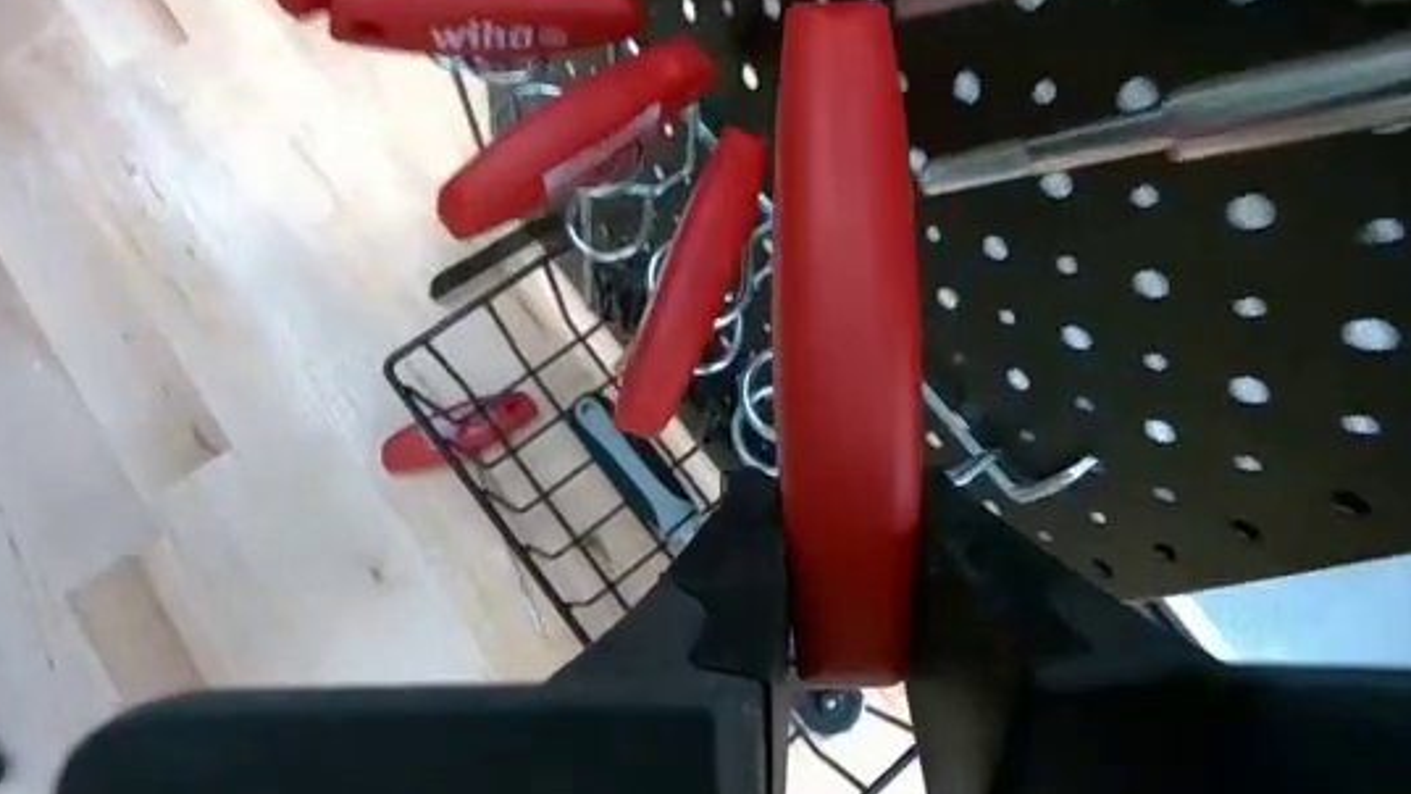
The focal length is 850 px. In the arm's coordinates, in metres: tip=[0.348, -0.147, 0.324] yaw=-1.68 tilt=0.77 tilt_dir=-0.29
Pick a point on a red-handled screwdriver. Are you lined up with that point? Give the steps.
Red-handled screwdriver: at (844, 277)
Where the gripper would land if lowered straight down: (838, 502)
Gap right in the image ~ -0.007 m
Gap up in the image ~ 0.016 m
Image right, in the arm's axes = (cos(yaw), sin(yaw)) = (cos(-1.68), sin(-1.68)) = (-0.109, -0.994)
Image up, in the arm's axes = (-sin(yaw), cos(yaw)) = (0.994, -0.109)
Move = gap right * image right + gap up * image up = -0.007 * (-0.109, -0.994) + 0.016 * (0.994, -0.109) = (0.017, 0.005) m
Goal = tip + move = (0.348, -0.147) + (0.017, 0.005) = (0.365, -0.142) m
Distance to move = sqrt(0.017**2 + 0.005**2) = 0.018 m
Lined up (within 0.02 m)? 0.018 < 0.02, so yes
